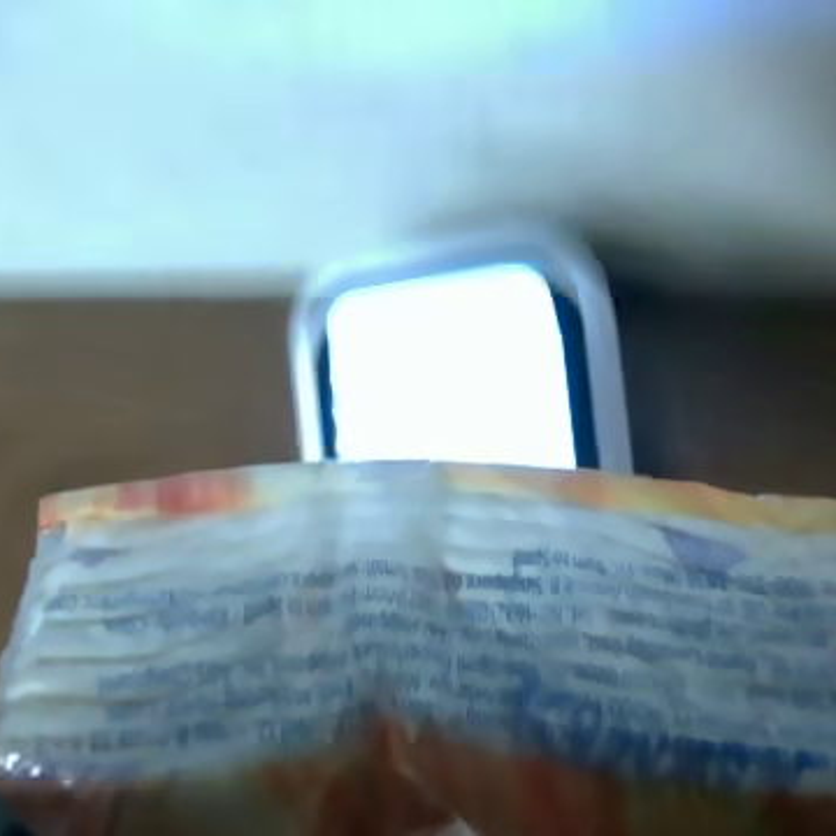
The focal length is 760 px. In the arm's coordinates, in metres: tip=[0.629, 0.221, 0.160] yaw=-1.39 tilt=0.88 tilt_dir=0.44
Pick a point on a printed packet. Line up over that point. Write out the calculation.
Printed packet: at (442, 614)
Spot straight below the gripper: (421, 691)
Gap right in the image ≈ 0.012 m
Gap up in the image ≈ 0.004 m
Image right, in the arm's axes = (cos(yaw), sin(yaw)) = (cos(-1.39), sin(-1.39)) = (0.180, -0.984)
Image up, in the arm's axes = (-sin(yaw), cos(yaw)) = (0.984, 0.180)
Move = gap right × image right + gap up × image up = 0.012 × (0.180, -0.984) + 0.004 × (0.984, 0.180) = (0.006, -0.011) m
New position = tip + move = (0.629, 0.221) + (0.006, -0.011) = (0.635, 0.210) m
Length of the move = √(0.006² + (-0.011)²) = 0.013 m
Lined up before moving (within 0.02 m)? 0.013 < 0.02, so yes
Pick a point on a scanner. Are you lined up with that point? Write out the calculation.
Scanner: at (458, 358)
Spot straight below the gripper: (421, 691)
Gap right in the image ≈ -0.012 m (measured in the arm's xy plane; from this camera angle, the point appears right of the landing spot)
Gap up in the image ≈ 0.084 m
Image right, in the arm's axes = (cos(yaw), sin(yaw)) = (cos(-1.39), sin(-1.39)) = (0.180, -0.984)
Image up, in the arm's axes = (-sin(yaw), cos(yaw)) = (0.984, 0.180)
Move = gap right × image right + gap up × image up = -0.012 × (0.180, -0.984) + 0.084 × (0.984, 0.180) = (0.080, 0.027) m
New position = tip + move = (0.629, 0.221) + (0.080, 0.027) = (0.709, 0.248) m
Length of the move = √(0.080² + 0.027²) = 0.084 m
Lined up (within 0.02 m)? 0.084 ≥ 0.02, so no
